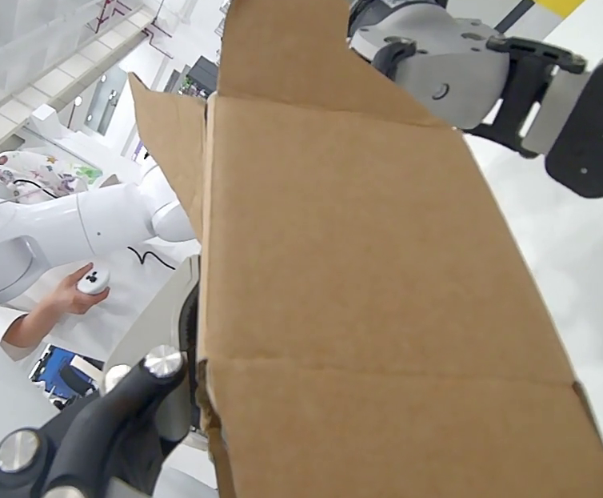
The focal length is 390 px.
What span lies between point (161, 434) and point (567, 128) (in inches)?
8.02

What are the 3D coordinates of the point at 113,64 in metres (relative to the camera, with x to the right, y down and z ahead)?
(-3.032, -3.058, 5.689)

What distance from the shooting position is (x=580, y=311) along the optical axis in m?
0.323

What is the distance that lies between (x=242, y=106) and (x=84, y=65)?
701.3cm

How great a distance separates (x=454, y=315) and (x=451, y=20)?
19.8cm

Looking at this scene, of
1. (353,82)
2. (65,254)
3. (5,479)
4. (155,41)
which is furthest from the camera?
(155,41)

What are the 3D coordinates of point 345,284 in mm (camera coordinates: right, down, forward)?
(8, 6, 77)

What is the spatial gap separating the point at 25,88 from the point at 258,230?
23.121ft

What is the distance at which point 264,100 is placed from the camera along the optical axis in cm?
10.7

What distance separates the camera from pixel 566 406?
73mm

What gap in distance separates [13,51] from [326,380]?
6941mm

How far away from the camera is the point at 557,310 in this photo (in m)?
0.336

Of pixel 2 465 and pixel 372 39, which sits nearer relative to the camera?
pixel 2 465

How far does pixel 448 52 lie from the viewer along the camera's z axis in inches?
7.41

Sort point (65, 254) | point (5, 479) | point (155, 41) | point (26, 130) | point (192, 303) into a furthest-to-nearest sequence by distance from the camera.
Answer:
point (155, 41) > point (26, 130) > point (65, 254) > point (192, 303) > point (5, 479)

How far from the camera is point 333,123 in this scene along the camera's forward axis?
0.107 metres

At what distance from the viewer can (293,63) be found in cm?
11.2

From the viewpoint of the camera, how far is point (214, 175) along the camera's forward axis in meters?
0.087

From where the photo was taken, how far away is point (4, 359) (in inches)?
13.85

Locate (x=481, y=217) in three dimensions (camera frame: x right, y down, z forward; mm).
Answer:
(42, -8, 99)

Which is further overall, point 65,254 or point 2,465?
point 65,254

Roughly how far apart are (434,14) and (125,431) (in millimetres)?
241

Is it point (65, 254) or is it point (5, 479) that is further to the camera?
point (65, 254)
